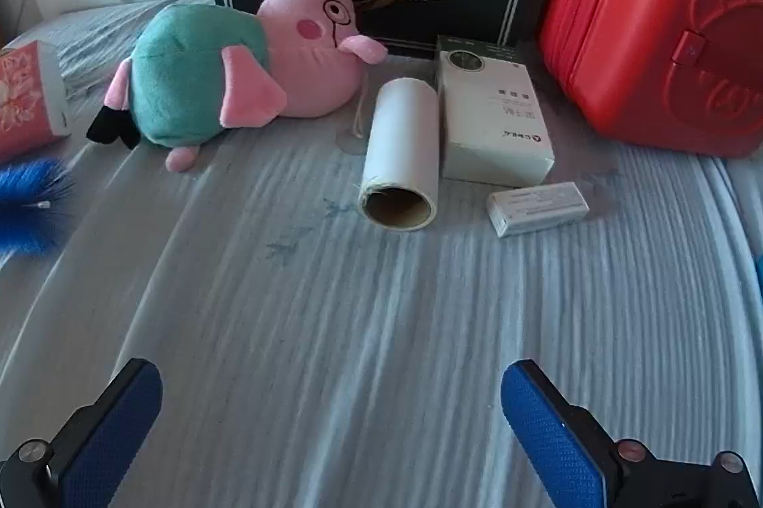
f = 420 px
Horizontally in the image, is the white cardboard tube at x=398, y=179 on the left or the right of the red case at x=655, y=54?
A: left
B: right
Answer: A
Would you say the white cardboard tube at x=398, y=179 is wider than 0.06 m?
A: No
B: Yes
Answer: A
Direction check: does moving the small box at x=494, y=124 to the red case at x=655, y=54 mean going left or right in the image?
A: left
B: right
Answer: B
Against the red case at x=655, y=54, is the white cardboard tube at x=398, y=179 down or up in the picture?
A: up
B: down
Answer: B
